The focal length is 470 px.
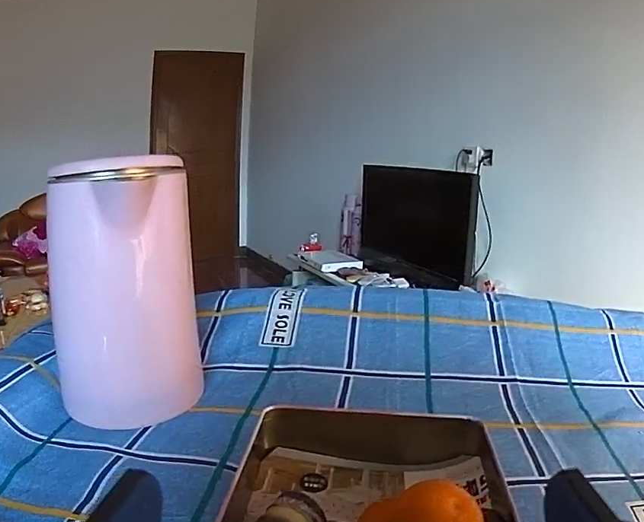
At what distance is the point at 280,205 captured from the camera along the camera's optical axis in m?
3.80

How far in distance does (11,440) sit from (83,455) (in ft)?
0.23

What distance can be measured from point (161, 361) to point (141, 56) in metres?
4.24

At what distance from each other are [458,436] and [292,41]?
3.70m

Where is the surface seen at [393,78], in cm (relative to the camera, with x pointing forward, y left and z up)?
(233.2, -36.1, 98.2)

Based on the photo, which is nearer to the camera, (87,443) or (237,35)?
(87,443)

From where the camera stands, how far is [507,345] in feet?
1.52

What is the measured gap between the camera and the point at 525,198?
163.6 centimetres

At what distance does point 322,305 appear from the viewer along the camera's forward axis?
51.2cm

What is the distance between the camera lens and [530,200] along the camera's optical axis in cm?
161.5

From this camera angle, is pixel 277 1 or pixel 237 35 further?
pixel 237 35

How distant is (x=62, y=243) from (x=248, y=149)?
14.241 ft

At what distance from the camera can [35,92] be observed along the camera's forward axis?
10.973 ft

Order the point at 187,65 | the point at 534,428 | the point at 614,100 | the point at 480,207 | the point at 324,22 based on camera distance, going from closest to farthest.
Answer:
1. the point at 534,428
2. the point at 614,100
3. the point at 480,207
4. the point at 324,22
5. the point at 187,65

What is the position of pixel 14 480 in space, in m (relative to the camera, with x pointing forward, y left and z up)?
(0.254, 0.226, -0.145)

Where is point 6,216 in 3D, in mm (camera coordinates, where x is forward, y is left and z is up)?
(3148, 2543, 472)

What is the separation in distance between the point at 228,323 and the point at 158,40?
13.778 ft

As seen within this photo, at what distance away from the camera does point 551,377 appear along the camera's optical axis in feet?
1.41

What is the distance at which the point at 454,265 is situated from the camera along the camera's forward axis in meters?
1.77

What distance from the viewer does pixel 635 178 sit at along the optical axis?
3.967 ft

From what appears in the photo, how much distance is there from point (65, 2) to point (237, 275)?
308.5cm

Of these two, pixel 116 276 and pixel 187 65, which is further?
pixel 187 65

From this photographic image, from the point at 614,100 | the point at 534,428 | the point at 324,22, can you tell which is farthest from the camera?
the point at 324,22
